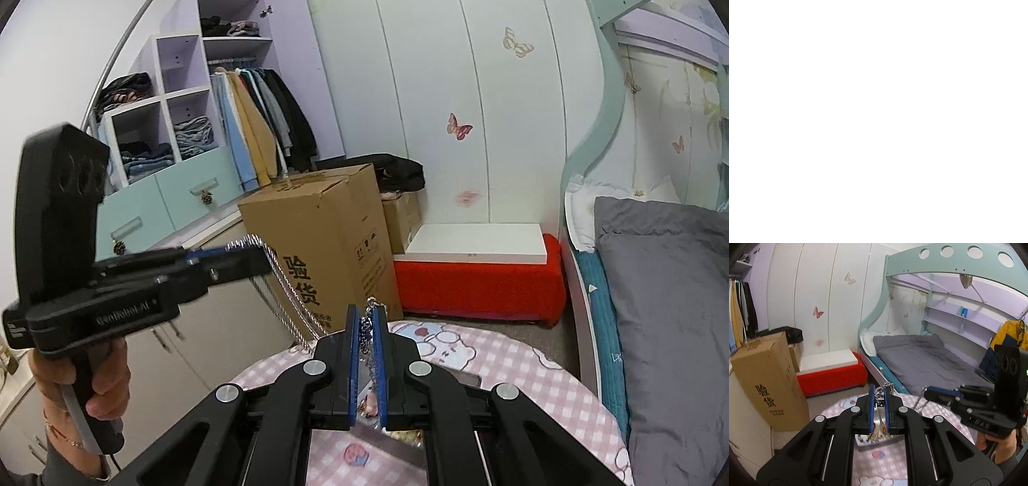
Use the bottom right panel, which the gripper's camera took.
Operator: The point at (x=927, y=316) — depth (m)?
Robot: 1.76 metres.
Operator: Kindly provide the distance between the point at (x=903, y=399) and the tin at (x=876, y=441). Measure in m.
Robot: 0.23 metres.
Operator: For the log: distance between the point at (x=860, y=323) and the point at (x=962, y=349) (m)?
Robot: 1.43 metres.
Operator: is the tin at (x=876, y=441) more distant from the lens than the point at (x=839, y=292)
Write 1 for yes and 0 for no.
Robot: 0
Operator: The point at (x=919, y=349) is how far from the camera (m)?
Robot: 1.29 metres.
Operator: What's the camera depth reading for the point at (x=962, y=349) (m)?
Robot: 1.33 metres.
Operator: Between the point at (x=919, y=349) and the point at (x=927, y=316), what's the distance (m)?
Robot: 0.84 metres.
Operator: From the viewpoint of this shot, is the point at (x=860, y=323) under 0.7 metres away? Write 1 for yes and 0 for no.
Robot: 0
